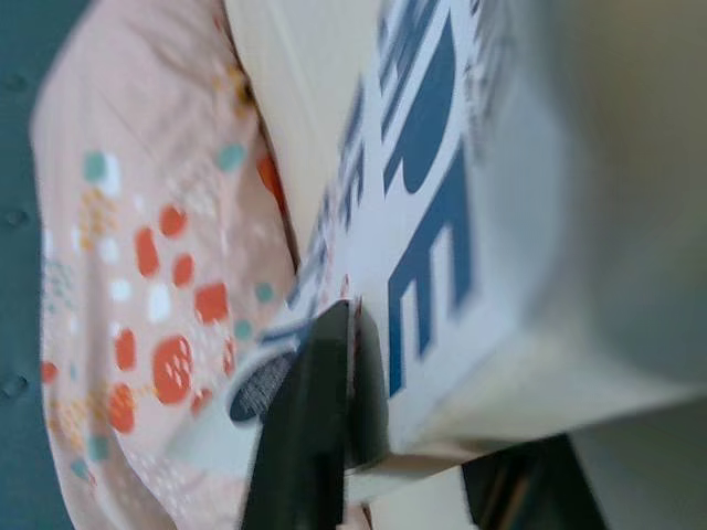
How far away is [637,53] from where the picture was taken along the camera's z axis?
6.2cm

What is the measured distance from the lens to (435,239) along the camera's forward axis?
7.4 cm

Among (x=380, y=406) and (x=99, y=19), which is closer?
(x=380, y=406)

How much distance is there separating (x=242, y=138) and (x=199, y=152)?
3.7 cm

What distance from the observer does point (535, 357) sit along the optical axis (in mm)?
56

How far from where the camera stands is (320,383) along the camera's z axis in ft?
0.239

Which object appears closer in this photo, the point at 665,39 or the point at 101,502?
the point at 665,39

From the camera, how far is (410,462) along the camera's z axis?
74mm

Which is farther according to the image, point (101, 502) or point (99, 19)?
point (99, 19)

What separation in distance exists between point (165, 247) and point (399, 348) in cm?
28.2

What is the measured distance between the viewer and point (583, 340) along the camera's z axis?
0.056 meters

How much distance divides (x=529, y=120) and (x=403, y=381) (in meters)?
0.043

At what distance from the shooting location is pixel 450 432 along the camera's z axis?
67 mm

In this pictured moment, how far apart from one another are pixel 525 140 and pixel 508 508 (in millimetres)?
56

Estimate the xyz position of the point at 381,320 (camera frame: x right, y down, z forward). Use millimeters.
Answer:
(5, 12, 86)

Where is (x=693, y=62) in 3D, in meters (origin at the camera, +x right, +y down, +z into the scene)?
(0.048, -0.028, 0.062)

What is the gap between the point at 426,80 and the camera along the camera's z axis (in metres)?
0.101

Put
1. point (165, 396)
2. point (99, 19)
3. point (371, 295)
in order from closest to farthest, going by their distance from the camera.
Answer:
point (371, 295)
point (165, 396)
point (99, 19)

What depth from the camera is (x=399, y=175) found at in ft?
0.333

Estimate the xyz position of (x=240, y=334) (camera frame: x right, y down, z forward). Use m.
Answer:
(-0.077, 0.051, 0.302)

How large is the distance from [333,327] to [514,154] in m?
0.049

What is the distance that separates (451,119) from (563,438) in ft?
0.188

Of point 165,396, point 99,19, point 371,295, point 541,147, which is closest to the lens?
point 541,147
